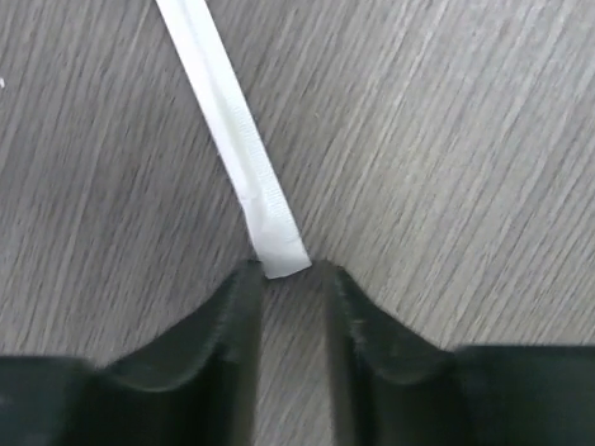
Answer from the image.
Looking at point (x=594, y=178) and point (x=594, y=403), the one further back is point (x=594, y=178).
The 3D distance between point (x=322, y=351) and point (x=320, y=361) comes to 0.4 cm.
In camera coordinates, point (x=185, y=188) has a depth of 14.6 cm.
